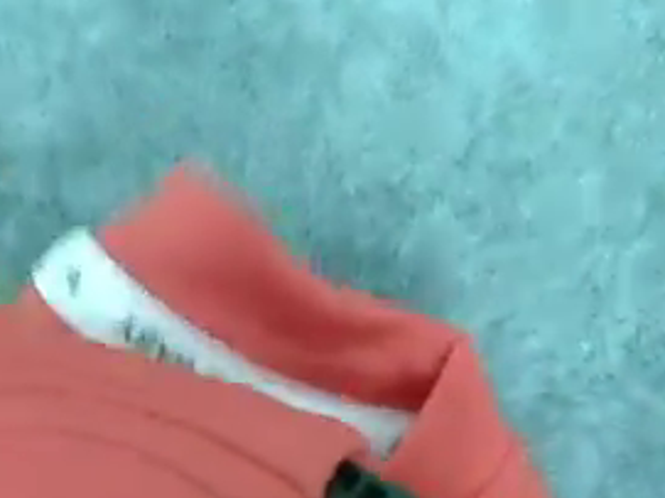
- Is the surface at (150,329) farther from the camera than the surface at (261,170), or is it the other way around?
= surface at (261,170)
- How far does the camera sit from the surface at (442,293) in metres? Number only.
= 0.188
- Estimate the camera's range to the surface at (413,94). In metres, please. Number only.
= 0.195
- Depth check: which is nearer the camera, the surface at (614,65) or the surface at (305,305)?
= surface at (305,305)
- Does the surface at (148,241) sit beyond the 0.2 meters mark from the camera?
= No
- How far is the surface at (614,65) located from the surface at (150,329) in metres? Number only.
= 0.098
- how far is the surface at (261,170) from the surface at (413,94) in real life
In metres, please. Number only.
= 0.030
